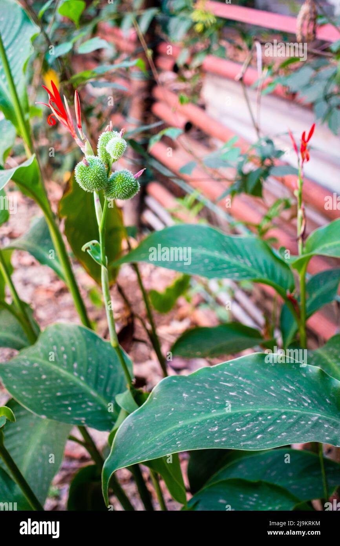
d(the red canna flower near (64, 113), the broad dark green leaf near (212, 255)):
12.6 inches.
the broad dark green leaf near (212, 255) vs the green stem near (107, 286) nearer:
The green stem.
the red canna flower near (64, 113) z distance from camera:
20.6 inches.
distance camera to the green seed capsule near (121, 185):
21.2 inches.
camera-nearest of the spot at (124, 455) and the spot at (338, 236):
The spot at (124, 455).
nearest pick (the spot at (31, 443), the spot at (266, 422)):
The spot at (266, 422).
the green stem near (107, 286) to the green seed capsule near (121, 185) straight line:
3.7 inches.
